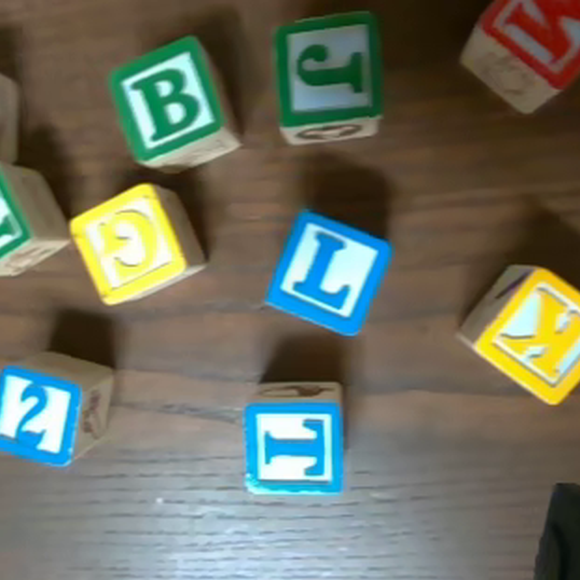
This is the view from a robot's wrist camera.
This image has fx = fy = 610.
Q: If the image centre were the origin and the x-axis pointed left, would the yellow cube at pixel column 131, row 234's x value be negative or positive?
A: positive
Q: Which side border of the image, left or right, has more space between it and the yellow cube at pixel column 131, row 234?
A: right
